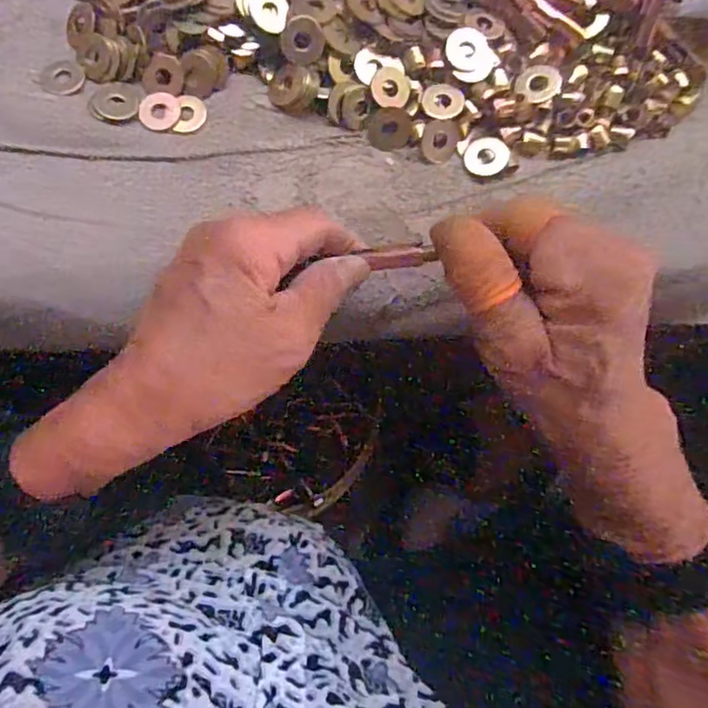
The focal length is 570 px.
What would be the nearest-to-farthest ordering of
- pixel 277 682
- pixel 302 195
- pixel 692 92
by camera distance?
pixel 277 682, pixel 302 195, pixel 692 92

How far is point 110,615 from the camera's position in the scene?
22.0 cm

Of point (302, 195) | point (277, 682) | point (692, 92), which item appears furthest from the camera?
point (692, 92)

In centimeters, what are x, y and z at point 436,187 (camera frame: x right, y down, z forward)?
(3.9, -8.5, 28.7)

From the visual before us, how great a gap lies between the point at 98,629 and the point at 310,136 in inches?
9.32

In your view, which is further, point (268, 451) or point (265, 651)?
point (268, 451)

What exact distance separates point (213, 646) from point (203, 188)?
200 millimetres

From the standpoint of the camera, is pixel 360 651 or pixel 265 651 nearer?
pixel 265 651

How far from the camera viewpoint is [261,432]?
33.4cm

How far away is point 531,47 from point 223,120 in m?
0.163

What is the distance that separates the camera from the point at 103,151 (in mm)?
253

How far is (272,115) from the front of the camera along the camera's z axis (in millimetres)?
274

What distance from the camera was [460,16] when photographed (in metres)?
0.285

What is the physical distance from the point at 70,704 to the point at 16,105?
10.01 inches

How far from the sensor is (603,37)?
0.994ft

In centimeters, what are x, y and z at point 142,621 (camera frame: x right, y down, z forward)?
(-8.5, 10.4, 22.2)

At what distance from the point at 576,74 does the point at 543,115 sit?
27mm

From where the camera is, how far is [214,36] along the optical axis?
0.257 m

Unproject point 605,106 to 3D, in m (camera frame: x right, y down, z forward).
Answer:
(0.126, -0.128, 0.303)

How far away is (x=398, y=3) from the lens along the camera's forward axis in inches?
10.94

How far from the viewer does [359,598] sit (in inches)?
12.60

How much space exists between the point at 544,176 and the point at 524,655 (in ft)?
0.793

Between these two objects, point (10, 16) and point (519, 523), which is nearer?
point (10, 16)
